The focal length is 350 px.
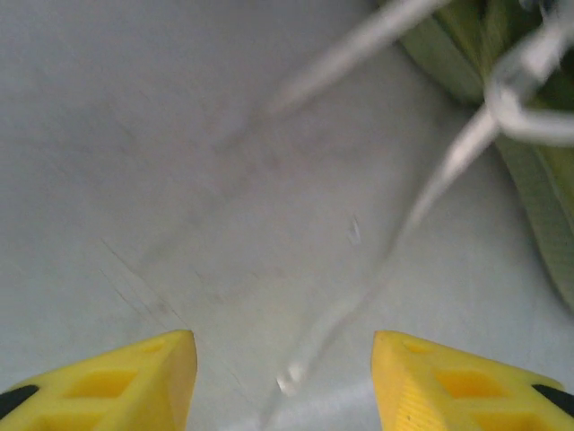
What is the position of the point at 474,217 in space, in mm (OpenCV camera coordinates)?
(96, 1, 173)

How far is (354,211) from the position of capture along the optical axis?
0.163 meters

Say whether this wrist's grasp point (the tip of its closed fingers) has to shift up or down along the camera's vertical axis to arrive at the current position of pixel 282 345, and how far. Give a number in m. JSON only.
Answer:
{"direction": "down", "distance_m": 0.019}

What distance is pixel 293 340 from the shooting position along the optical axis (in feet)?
0.490

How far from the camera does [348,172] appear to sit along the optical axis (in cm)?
16.5

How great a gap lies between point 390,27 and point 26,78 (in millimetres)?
167

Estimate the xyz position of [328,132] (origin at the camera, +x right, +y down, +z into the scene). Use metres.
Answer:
(0.022, -0.040, 0.166)

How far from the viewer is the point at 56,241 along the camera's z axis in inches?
5.44

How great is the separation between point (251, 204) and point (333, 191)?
3.8 cm

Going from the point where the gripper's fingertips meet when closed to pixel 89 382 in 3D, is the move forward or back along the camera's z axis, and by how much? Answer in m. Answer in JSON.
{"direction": "back", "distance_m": 0.023}

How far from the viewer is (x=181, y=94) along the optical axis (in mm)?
156

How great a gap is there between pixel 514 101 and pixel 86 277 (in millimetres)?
176

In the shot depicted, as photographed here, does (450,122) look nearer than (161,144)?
No

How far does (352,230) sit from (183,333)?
0.316 feet

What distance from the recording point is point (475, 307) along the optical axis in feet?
0.547

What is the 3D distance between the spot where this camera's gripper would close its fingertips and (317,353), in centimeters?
6.4

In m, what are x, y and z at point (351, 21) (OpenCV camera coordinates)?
(0.035, -0.098, 0.176)

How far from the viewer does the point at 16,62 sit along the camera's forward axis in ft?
0.476

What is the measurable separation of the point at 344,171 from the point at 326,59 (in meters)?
0.056

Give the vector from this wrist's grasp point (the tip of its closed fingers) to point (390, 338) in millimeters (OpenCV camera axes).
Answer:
(25, -6, -10)

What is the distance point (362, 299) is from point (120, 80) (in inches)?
5.64

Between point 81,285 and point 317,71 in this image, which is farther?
point 317,71

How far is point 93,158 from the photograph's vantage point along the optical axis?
14.5cm

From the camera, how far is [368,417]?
0.493ft

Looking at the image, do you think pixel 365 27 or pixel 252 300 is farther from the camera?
pixel 365 27
